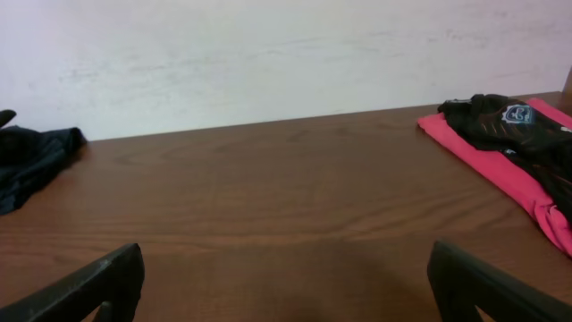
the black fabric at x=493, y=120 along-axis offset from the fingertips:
32.3 cm
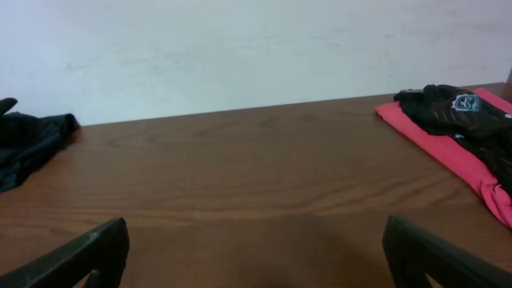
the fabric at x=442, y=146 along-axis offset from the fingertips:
26.8 cm
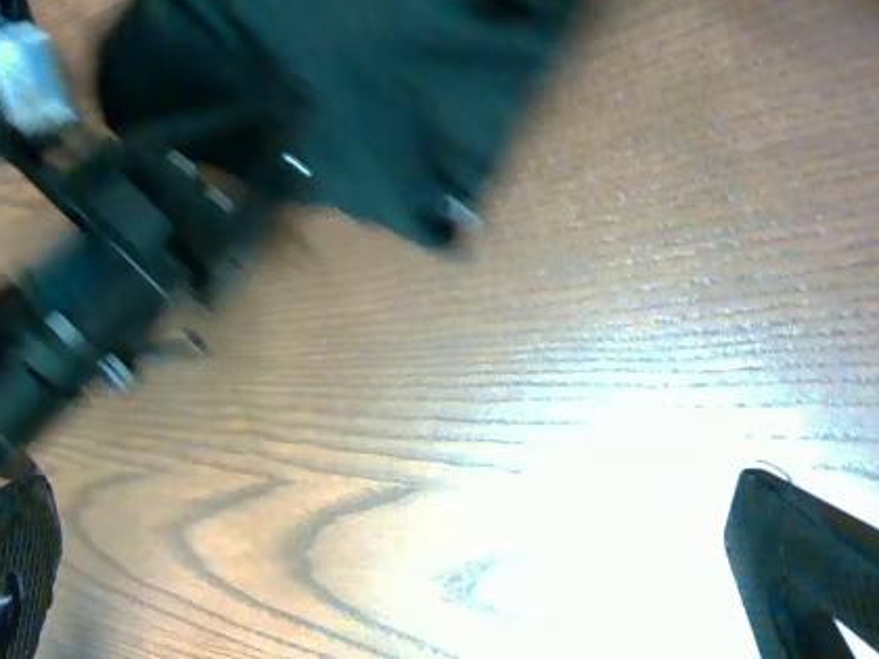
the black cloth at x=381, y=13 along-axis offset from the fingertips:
22.4 cm
